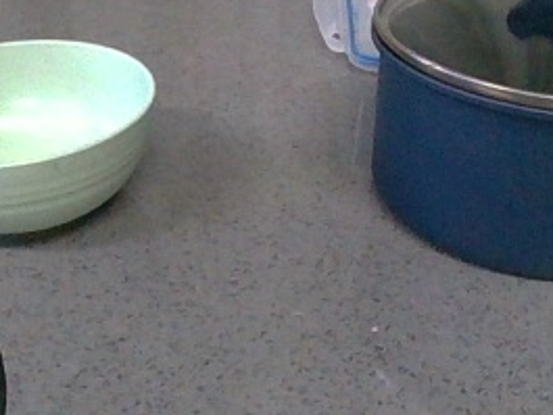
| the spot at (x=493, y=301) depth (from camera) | 352 millimeters |
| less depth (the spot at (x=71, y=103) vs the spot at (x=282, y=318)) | The spot at (x=282, y=318) |
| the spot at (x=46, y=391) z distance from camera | 307 millimeters |
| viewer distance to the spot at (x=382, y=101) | 388 millimeters |
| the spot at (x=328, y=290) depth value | 357 millimeters |
